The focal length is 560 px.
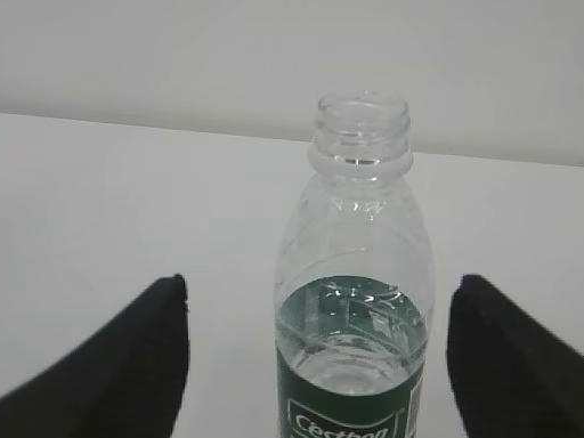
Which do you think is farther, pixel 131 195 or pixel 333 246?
pixel 131 195

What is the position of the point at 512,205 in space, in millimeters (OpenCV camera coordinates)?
(167, -10, 417)

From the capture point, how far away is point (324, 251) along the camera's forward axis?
176 millimetres

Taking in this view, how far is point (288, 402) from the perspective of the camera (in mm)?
209

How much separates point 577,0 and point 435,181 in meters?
0.169

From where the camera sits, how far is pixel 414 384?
19.8 cm

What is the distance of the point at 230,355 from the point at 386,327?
141mm

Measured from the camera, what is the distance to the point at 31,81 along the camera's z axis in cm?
54.2

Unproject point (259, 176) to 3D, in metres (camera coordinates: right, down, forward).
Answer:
(-0.026, -0.035, 0.452)

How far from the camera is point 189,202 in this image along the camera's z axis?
1.385 ft

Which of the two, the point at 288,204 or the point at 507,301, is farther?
the point at 288,204

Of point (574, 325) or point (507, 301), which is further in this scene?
point (574, 325)

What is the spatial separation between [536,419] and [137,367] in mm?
60

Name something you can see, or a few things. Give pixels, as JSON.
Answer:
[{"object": "Nongfu Spring water bottle", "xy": [353, 349]}]

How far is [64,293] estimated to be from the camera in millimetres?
345

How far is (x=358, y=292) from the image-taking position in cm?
18.2

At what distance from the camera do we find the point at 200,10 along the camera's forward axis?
0.463 metres

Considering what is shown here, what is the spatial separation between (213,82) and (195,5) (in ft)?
0.230
